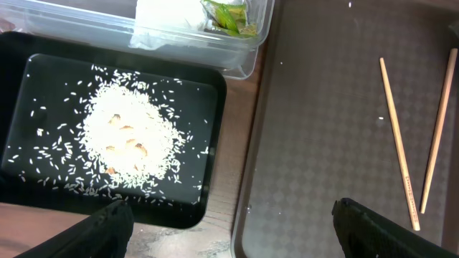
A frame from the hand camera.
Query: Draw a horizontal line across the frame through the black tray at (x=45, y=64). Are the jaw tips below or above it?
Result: Below.
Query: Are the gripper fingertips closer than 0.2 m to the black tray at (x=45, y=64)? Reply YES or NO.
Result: NO.
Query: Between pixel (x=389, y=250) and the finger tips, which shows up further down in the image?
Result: Pixel (x=389, y=250).
